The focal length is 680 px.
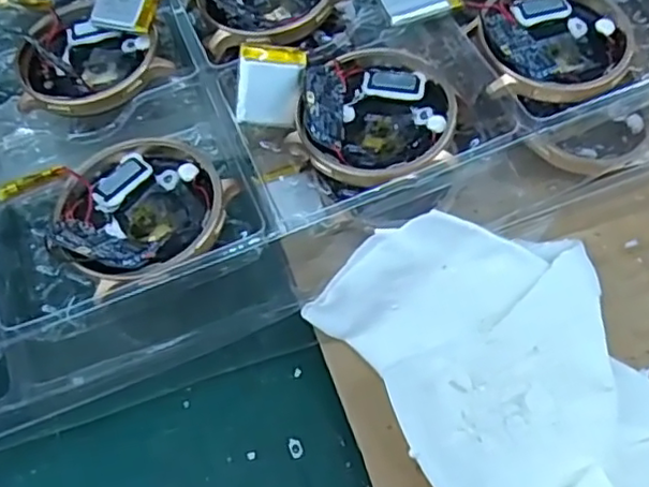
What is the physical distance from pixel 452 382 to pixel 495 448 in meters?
0.02

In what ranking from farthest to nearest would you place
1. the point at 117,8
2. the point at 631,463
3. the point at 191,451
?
the point at 117,8, the point at 191,451, the point at 631,463

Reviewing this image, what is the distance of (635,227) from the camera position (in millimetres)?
205

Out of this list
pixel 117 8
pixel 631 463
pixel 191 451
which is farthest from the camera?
pixel 117 8

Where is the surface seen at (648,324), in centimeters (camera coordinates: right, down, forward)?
(9.3, 2.3, 19.4)

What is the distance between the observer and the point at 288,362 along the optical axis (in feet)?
0.66

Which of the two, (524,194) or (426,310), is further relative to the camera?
(524,194)

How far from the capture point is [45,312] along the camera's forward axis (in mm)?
175

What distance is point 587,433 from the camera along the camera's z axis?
0.555 ft

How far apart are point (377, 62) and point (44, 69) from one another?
10.5 cm

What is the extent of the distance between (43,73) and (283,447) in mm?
137

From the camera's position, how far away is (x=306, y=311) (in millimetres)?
178

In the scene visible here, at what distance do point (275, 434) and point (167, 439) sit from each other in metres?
0.03

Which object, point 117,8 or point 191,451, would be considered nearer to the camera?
point 191,451

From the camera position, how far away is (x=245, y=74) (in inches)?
7.53

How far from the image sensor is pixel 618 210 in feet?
0.68

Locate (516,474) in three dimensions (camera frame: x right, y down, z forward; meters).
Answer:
(0.048, 0.058, 0.169)

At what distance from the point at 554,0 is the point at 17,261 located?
0.17 meters

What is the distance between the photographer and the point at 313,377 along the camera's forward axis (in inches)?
7.86

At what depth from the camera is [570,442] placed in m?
0.17

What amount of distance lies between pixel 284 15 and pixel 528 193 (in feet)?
0.32

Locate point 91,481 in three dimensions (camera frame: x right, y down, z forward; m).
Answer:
(-0.066, 0.067, 0.191)
